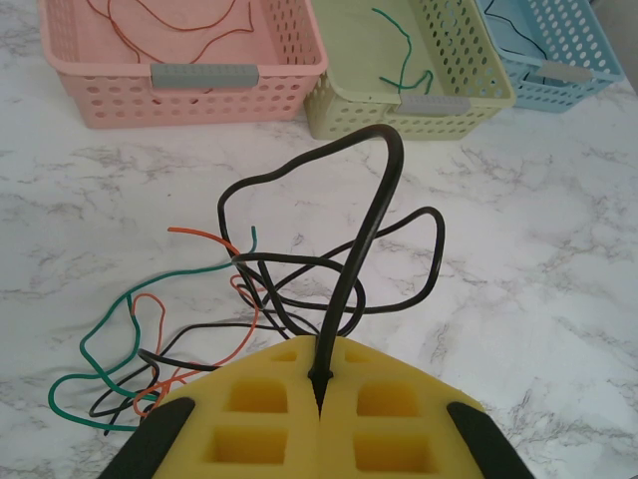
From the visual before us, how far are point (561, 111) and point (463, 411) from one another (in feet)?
2.03

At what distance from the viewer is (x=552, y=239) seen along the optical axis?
0.46 metres

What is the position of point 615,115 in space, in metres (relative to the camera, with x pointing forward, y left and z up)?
(0.600, -0.465, 0.192)

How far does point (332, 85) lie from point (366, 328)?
212 millimetres

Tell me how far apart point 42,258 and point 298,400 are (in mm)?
299

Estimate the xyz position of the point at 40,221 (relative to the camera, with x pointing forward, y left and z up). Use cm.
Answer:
(29.5, 21.2, 1.4)

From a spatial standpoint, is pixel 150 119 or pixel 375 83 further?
pixel 375 83

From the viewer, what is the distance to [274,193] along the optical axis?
36.6 centimetres

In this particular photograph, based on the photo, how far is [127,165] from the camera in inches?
13.08

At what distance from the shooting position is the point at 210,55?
1.303 feet

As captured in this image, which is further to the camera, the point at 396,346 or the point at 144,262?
the point at 396,346

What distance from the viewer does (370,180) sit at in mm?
406

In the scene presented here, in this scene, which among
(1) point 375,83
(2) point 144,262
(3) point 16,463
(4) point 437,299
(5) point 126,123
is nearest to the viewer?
(3) point 16,463

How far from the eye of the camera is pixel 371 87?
1.483 ft

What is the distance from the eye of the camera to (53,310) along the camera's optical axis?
0.28m

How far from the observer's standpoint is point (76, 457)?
9.82 inches

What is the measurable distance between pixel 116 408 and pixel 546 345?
397 millimetres

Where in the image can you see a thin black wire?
[371,232]
